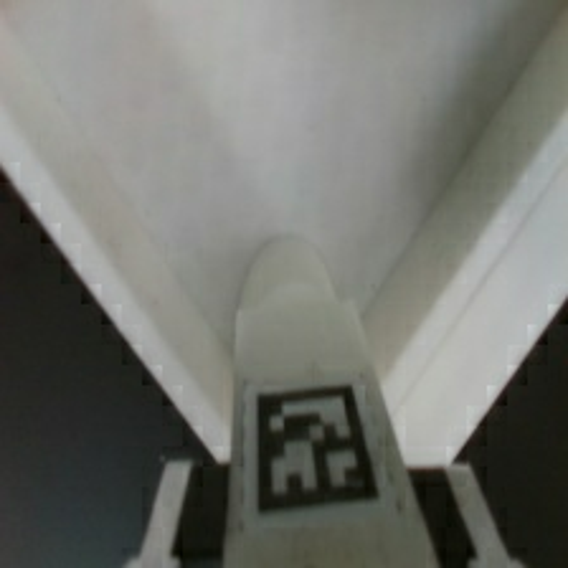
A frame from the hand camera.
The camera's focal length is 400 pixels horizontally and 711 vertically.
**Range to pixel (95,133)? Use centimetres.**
Approximately 11.9 centimetres.

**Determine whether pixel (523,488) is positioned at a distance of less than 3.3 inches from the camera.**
No.

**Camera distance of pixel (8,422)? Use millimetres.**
Approximately 137 millimetres.

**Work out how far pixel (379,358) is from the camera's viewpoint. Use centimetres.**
Approximately 12.2 centimetres.

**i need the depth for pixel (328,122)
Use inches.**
Approximately 4.9 inches.

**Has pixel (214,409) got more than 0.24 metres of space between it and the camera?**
No.

